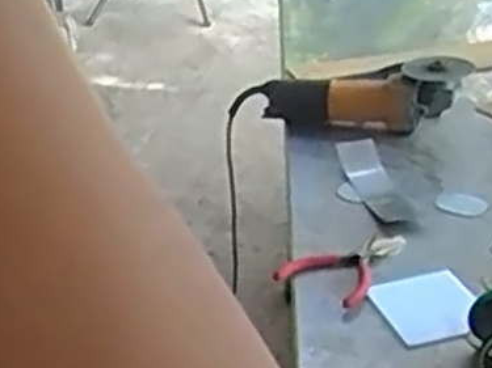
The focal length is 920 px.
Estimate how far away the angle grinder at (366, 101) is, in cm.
130.7
